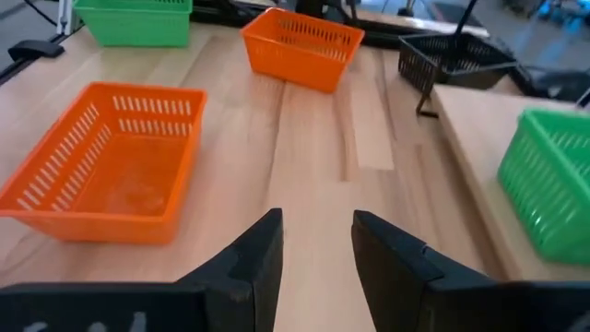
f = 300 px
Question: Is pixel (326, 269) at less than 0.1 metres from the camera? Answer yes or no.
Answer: No.

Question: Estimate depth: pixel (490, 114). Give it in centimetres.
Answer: 34.6 centimetres.

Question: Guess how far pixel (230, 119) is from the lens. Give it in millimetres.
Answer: 357 millimetres.

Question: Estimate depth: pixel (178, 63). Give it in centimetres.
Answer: 42.9 centimetres.

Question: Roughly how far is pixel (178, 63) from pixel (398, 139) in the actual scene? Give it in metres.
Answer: 0.325 metres.

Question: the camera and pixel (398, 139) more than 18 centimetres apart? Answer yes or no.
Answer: Yes.

